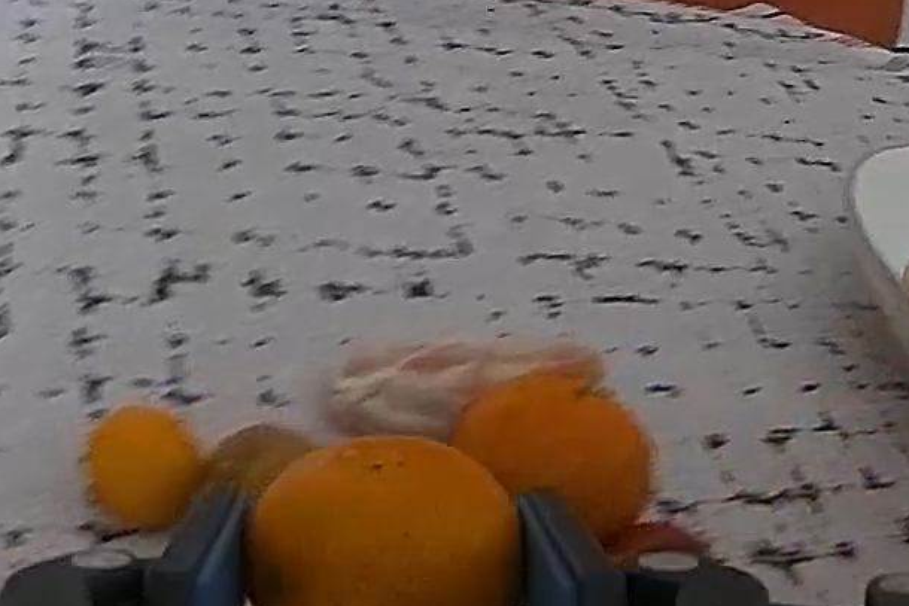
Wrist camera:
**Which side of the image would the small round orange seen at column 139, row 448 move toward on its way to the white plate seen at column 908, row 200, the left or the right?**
right

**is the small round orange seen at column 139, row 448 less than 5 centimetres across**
yes

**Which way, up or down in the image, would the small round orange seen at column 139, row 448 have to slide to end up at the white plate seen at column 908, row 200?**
up

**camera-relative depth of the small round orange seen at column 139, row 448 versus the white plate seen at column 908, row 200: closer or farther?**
closer

